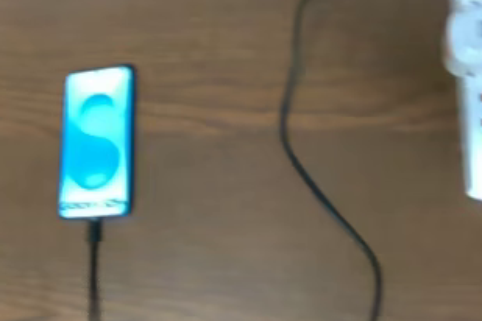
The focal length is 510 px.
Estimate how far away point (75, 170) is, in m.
0.503
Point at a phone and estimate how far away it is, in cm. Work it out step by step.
Position in the image: (100, 89)
Edges: (95, 216), (99, 68)
Size in pixels = √((99 − 95)² + (216 − 68)²) = 148 px
Physical size ≈ 15.3 cm
Distance from the camera = focal length × physical size / size in pixels = 510 × 15.3 / 148 = 52.7 cm
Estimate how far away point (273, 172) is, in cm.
46.8
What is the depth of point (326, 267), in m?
0.439
